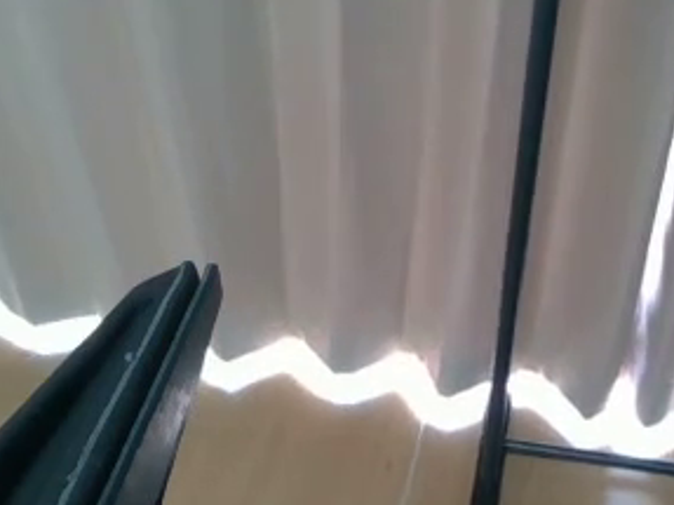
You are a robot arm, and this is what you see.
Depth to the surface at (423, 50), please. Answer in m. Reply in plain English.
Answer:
The surface at (423, 50) sits 0.879 m from the camera.
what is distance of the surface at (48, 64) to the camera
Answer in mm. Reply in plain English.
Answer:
The z-distance from the camera to the surface at (48, 64) is 1009 mm.
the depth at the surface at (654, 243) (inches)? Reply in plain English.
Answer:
The camera is separated from the surface at (654, 243) by 35.6 in.
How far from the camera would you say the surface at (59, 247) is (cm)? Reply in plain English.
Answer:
The surface at (59, 247) has a depth from the camera of 119.9 cm.
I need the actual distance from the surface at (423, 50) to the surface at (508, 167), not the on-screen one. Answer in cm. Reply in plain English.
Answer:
distance from the surface at (423, 50) to the surface at (508, 167) is roughly 17.1 cm
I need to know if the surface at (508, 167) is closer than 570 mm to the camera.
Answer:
no
